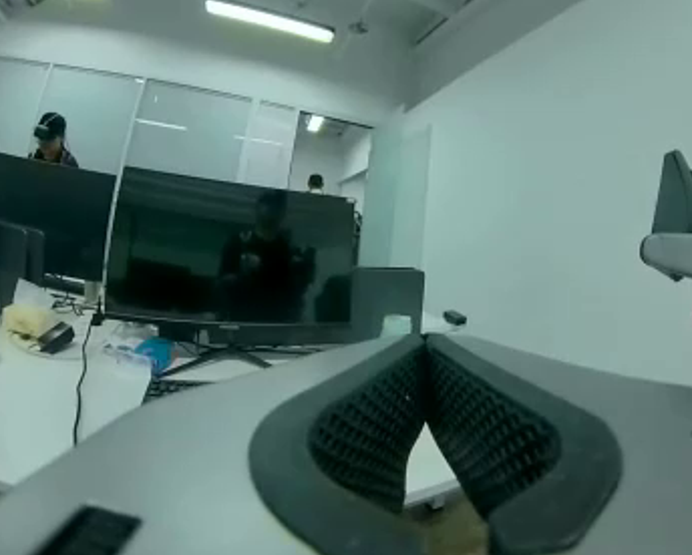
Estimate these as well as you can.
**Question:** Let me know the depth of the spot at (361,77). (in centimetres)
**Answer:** Estimated at 368.2 centimetres.

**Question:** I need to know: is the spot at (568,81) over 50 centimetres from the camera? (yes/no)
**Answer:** Yes

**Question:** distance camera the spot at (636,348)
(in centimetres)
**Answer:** About 106.5 centimetres.

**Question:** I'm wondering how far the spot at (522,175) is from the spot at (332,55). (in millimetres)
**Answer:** They're about 3364 millimetres apart.

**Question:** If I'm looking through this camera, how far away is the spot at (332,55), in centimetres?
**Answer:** I'd estimate 353.3 centimetres.

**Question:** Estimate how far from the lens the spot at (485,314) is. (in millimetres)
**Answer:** It's 2097 millimetres away.

